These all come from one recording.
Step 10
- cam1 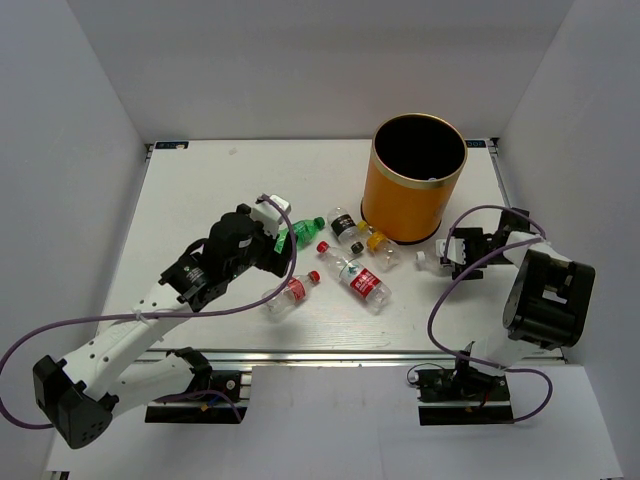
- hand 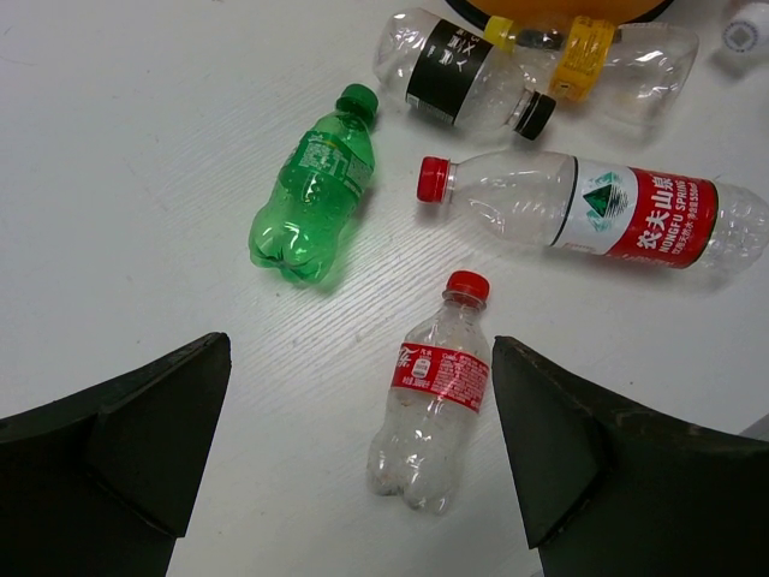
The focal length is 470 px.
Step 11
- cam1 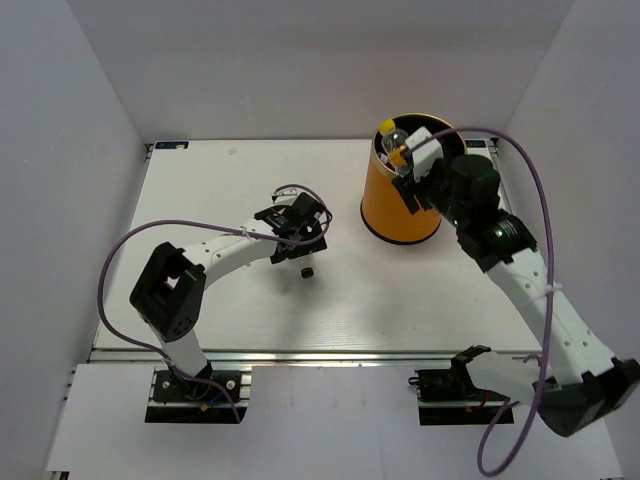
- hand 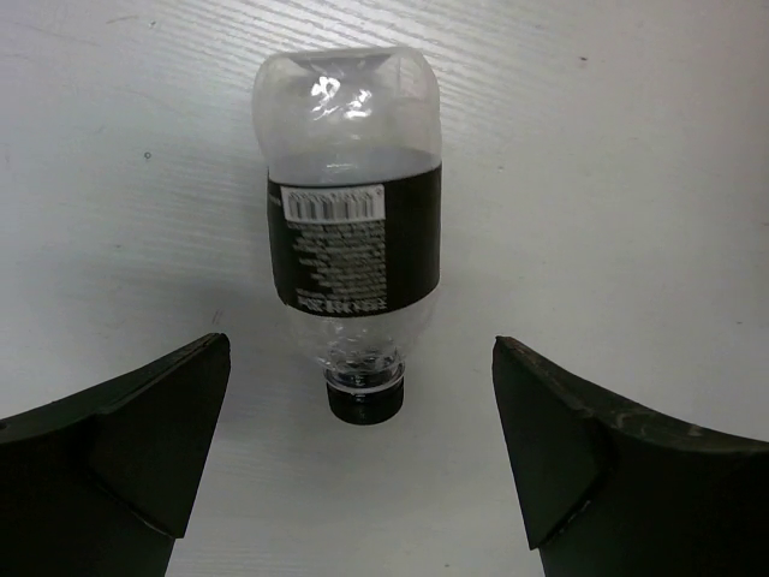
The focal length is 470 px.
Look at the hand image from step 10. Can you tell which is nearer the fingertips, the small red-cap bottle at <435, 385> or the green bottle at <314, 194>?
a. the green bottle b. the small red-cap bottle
b. the small red-cap bottle
